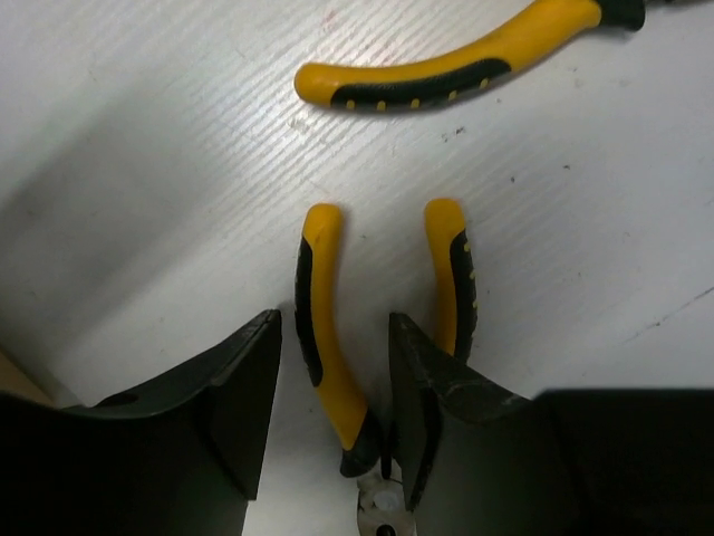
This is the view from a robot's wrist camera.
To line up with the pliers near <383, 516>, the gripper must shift right.
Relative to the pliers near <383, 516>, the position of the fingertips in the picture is higher.
